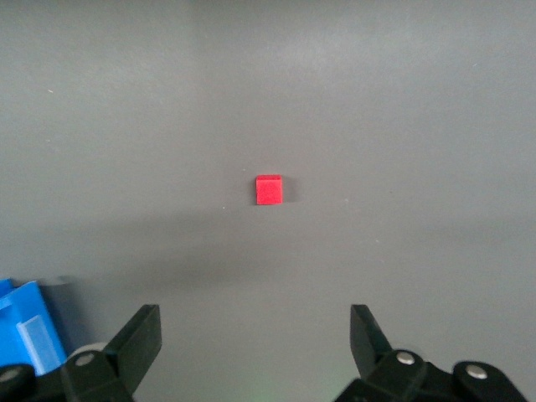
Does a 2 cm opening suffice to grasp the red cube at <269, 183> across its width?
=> no
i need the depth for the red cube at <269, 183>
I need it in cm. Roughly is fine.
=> 46 cm
